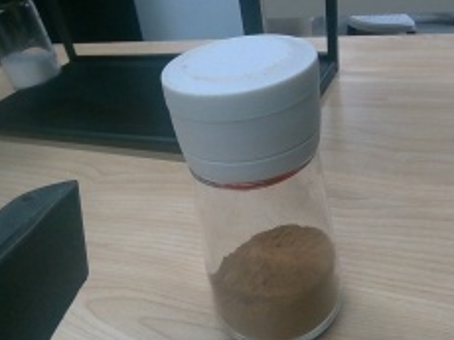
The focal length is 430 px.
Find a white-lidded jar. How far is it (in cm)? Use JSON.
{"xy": [241, 84], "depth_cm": 13.0}
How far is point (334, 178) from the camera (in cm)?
31.6
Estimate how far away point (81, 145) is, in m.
0.44
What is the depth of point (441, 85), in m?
0.41
